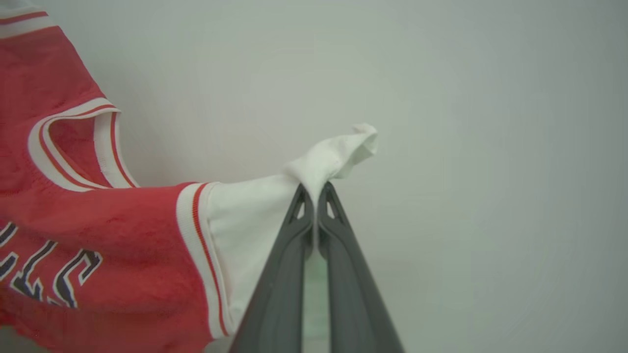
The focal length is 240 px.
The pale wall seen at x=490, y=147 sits 22.6cm from the camera.
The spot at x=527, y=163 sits 22.4cm from the camera.
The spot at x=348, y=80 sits 23.2cm from the camera.
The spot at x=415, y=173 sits 25.2cm from the camera.
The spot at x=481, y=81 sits 21.1cm from the camera.
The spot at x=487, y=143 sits 22.5cm from the camera.
